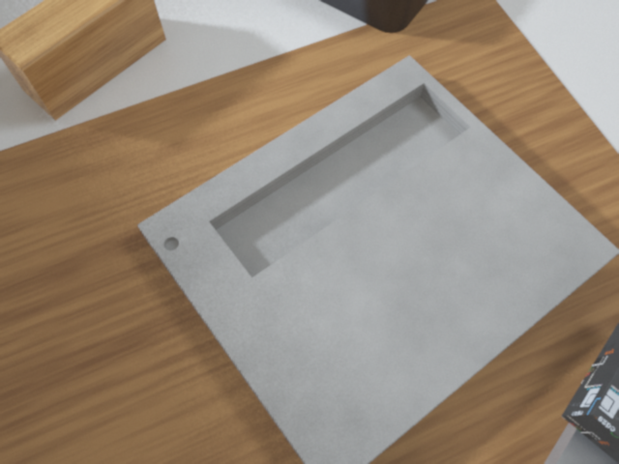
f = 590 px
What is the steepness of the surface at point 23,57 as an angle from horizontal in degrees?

0 deg.

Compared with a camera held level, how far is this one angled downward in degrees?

65 deg.

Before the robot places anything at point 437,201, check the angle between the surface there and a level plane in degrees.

0 deg.

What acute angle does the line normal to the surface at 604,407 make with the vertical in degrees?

10 deg.

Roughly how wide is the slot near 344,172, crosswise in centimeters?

4.5 centimetres.

